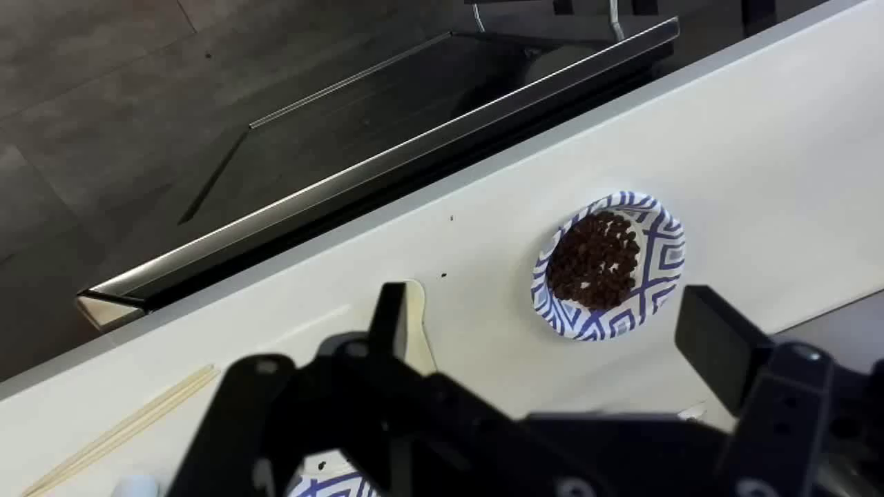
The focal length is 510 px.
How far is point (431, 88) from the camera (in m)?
0.652
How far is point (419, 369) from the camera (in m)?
0.489
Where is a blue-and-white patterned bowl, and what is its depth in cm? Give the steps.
Pixel: (584, 325)
Opposite edges: (550, 325), (667, 211)
Size in the image = √((667 − 550)² + (325 − 211)²) = 163 px
Physical size ≈ 14.3 cm
Distance from the camera = focal length × physical size / size in the image = 510 × 14.3 / 163 = 44.7 cm
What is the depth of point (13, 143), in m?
1.212
